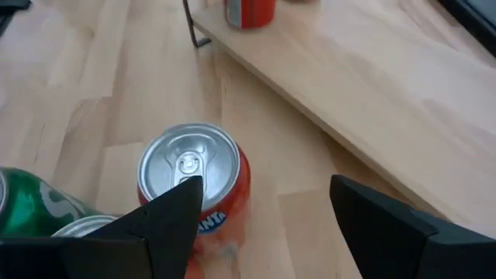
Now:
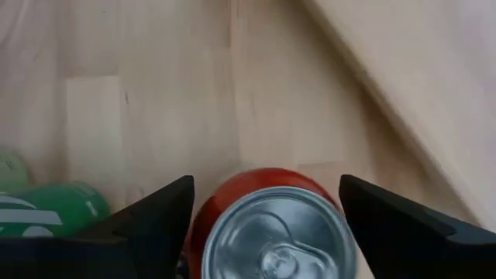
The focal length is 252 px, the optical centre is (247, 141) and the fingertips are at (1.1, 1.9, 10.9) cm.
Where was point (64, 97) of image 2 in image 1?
[103, 158]
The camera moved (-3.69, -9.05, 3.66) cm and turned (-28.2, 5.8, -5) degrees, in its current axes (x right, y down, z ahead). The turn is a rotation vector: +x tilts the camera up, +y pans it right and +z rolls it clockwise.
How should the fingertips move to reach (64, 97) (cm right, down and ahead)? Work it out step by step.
In image 1: (103, 158)
Lens distortion: small
Without the rotation = (103, 158) rotated by (28.2, -5.8, 5) degrees = (52, 6)
Disparity in y = 6 − 97 = -91 px
Pixels from centre = 6 − 141 = -135 px
Depth = (focal length × move down − pixels from centre × move ahead) ÷ disparity = (252 × (-9.05) − (-135) × 3.66) ÷ (-91) = (-2280.6 − (-494.1)) ÷ (-91) = -1786.5 ÷ (-91) = 19.6 cm
Right of the camera ≈ -14.4 cm
Down from the camera ≈ -3.5 cm
From the fingertips = (right, down, depth) − fingertips = (-14.4, -3.5, 19.6) − (1.1, 1.9, 10.9) = (-15.5, -5.4, 8.7) cm
Is that point where the fingertips would close? no
